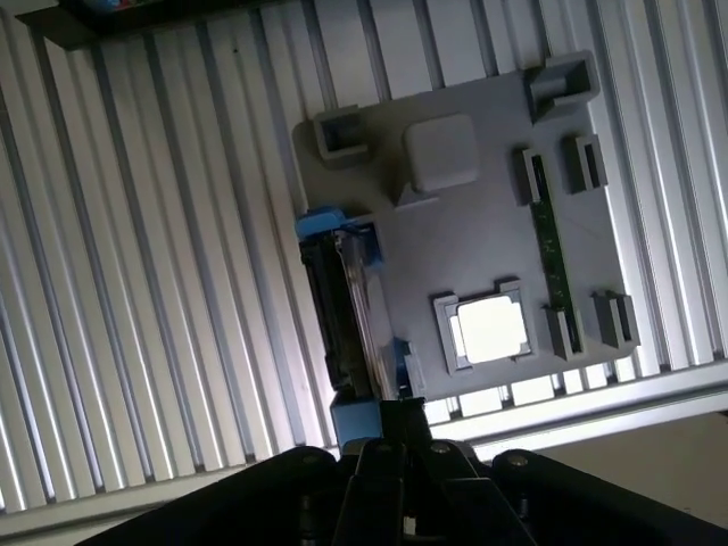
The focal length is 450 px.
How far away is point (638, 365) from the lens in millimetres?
342

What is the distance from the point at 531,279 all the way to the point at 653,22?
0.211 meters

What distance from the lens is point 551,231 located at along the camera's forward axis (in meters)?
0.311

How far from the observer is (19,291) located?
0.336m

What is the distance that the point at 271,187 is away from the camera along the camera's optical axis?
13.09 inches

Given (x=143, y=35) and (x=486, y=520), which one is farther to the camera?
(x=143, y=35)

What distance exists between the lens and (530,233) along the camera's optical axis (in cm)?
33.2

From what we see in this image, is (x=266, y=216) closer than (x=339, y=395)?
No

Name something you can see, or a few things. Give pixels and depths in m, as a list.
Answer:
- green memory stick [551, 243]: 0.315 m
- small square processor chip [491, 330]: 0.322 m

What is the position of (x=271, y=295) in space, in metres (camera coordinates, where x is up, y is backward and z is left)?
(-0.012, -0.337, 0.069)

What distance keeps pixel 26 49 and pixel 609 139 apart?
434 mm

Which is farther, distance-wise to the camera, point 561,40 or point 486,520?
point 561,40

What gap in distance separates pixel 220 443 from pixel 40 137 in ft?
0.869

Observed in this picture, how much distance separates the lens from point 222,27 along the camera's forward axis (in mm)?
327

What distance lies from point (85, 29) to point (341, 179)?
0.672 feet

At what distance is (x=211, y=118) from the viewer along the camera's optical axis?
33.0 cm

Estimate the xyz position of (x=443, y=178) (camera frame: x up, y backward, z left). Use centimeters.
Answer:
(4.2, -18.7, -3.3)

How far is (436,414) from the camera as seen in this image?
0.343 metres
